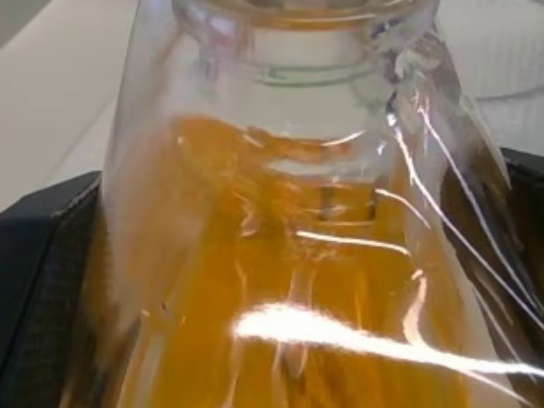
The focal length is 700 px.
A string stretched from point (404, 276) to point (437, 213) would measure 0.9 cm.
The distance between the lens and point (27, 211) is 7.5 cm.
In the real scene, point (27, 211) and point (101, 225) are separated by 0.8 cm, point to point.
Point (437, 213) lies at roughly 7.8 cm from the camera.
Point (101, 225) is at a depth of 7.9 cm.
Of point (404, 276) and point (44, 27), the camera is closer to point (404, 276).
